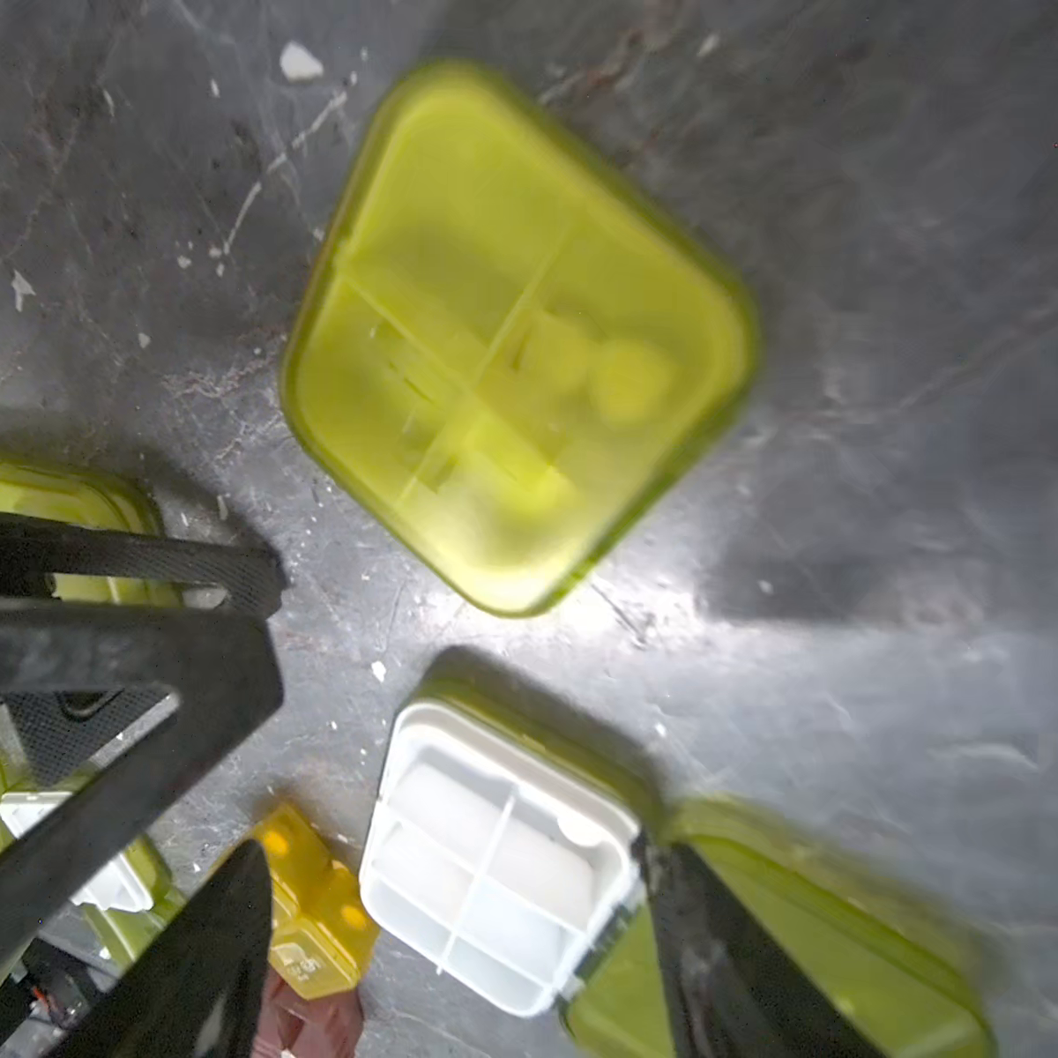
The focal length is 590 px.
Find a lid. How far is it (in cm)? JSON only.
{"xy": [523, 346], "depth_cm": 10.1}
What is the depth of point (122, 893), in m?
0.282
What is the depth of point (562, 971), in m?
0.165
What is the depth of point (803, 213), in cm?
9.2
